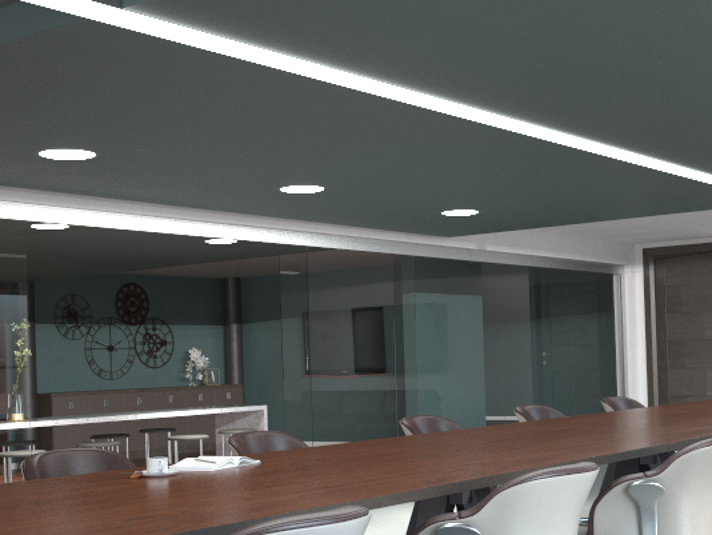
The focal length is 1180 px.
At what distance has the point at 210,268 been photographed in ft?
46.9

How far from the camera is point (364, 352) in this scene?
883 centimetres

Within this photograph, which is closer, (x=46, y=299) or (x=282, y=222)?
(x=282, y=222)

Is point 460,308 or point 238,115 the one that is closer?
point 238,115

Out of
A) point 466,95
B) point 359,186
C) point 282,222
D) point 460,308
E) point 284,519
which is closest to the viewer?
point 284,519

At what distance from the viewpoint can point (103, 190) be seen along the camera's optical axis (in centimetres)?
663

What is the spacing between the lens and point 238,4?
332 centimetres

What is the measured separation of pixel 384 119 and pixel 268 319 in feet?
35.6

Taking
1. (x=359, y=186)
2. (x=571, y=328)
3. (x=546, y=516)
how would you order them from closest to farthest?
(x=546, y=516), (x=359, y=186), (x=571, y=328)

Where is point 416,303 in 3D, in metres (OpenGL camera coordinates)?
(0.48, -0.29, -9.38)

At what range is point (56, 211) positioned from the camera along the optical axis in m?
6.78

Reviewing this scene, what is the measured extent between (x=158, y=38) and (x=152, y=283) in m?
11.5

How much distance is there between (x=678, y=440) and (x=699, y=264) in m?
7.89

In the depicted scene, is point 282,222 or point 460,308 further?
point 460,308

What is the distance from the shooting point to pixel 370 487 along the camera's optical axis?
3144 millimetres

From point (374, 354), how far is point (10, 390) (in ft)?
10.3

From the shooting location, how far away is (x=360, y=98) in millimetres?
4491

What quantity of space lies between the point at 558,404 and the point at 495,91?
7.01 meters

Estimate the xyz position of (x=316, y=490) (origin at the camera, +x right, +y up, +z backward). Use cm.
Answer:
(-10, -59, -313)

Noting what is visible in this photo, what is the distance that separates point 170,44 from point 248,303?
1220 centimetres

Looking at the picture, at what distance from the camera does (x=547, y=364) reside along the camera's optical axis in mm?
10912

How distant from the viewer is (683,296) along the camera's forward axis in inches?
472

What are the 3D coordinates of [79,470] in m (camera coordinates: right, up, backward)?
(-1.00, -0.74, -4.34)
